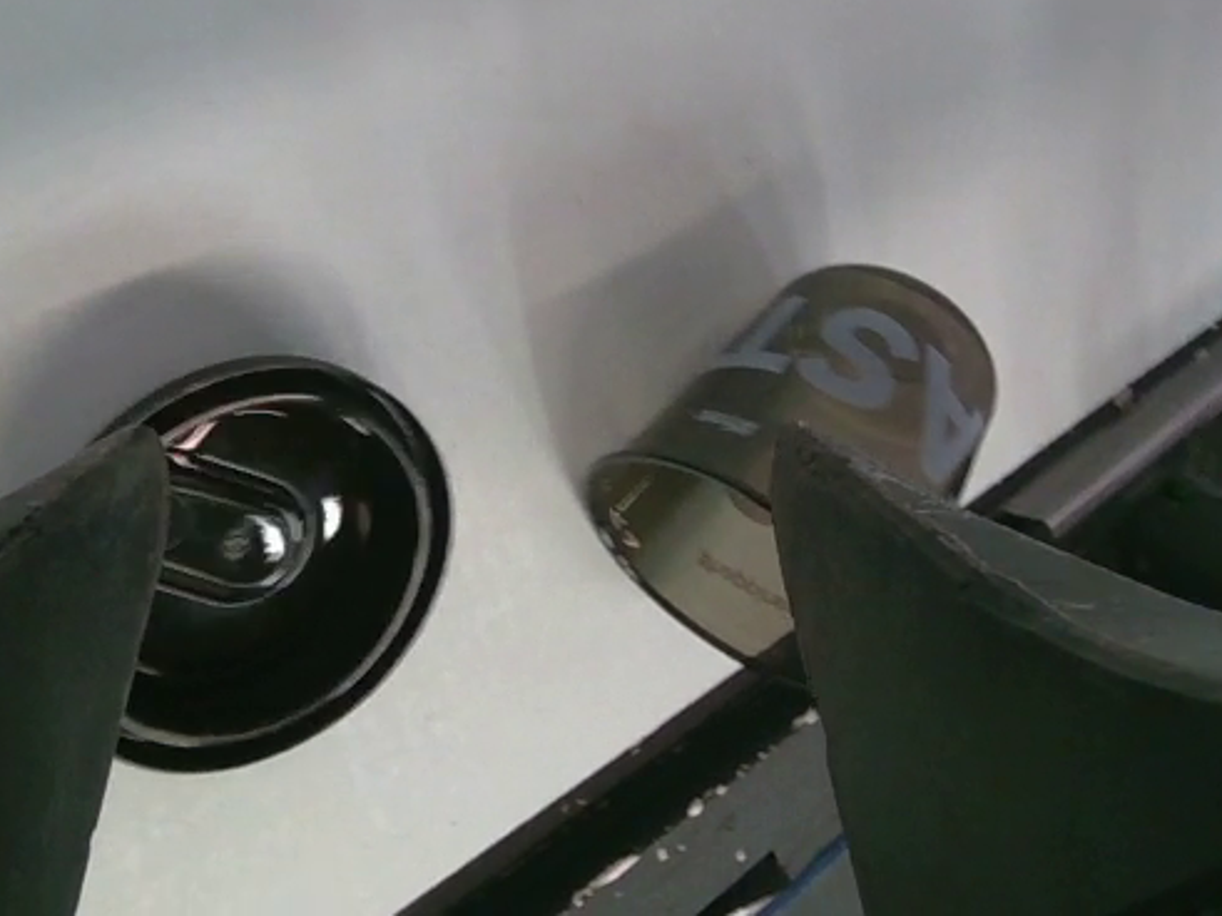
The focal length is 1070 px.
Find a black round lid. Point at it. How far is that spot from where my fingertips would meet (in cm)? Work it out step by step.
Where the fingertips would meet: pixel (467, 450), depth ≈ 14.9 cm
Black round lid: pixel (307, 541), depth ≈ 23.8 cm
Forward = object depth - fingertip depth = 23.8 - 14.9 = 8.9 cm
Right of the fingertips ≈ -3.7 cm
Down from the fingertips ≈ 3.1 cm
Straight-line distance = √(forward² + right² + down²) = √(8.9² + (-3.7)² + 3.1²) = 10.1 cm
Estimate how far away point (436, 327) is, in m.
0.259
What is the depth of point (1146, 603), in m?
0.085
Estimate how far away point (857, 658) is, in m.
0.116
